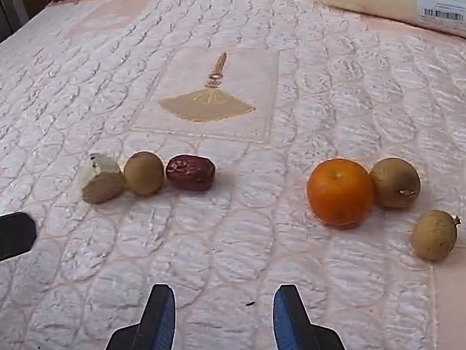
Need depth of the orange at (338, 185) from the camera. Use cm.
17.3 centimeters.
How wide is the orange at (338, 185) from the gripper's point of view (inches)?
1.3 inches.
